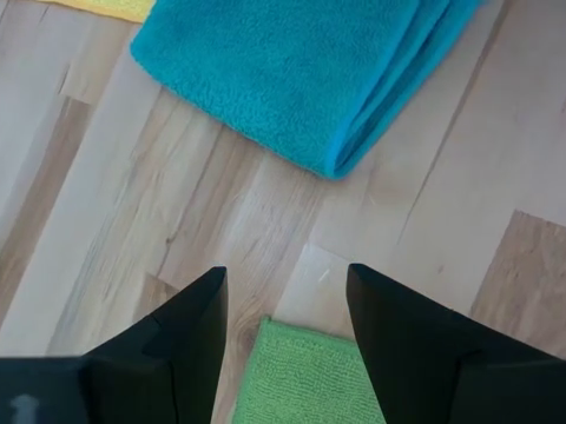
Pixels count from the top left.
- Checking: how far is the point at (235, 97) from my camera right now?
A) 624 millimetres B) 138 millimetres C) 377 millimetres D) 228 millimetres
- D) 228 millimetres
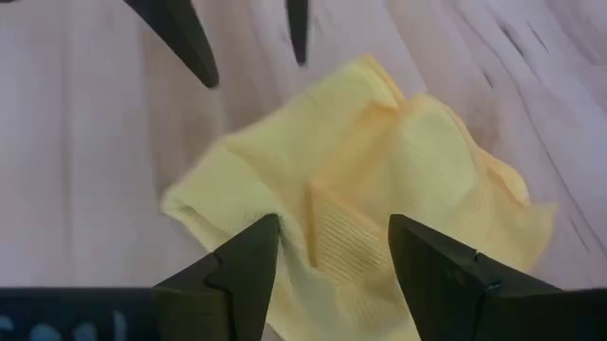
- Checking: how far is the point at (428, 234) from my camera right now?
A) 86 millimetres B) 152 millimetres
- A) 86 millimetres
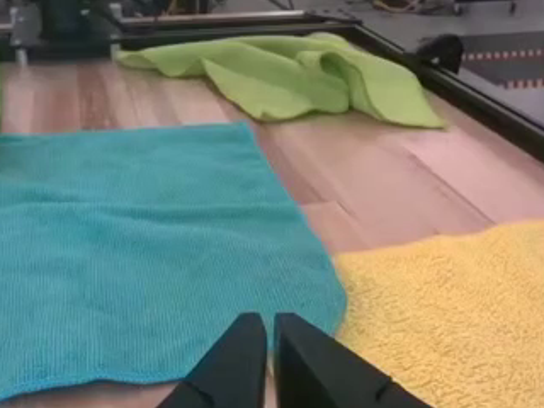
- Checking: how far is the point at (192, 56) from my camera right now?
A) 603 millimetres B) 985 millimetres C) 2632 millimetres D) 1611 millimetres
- A) 603 millimetres
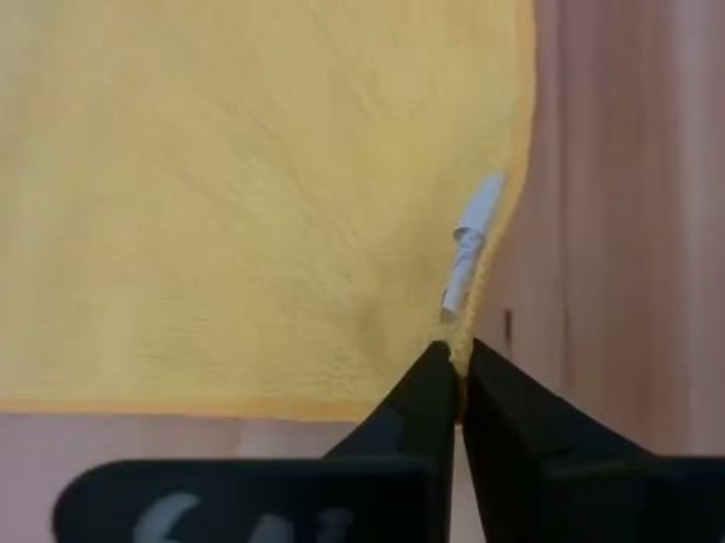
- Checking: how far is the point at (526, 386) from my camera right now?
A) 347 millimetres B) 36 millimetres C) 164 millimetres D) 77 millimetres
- D) 77 millimetres
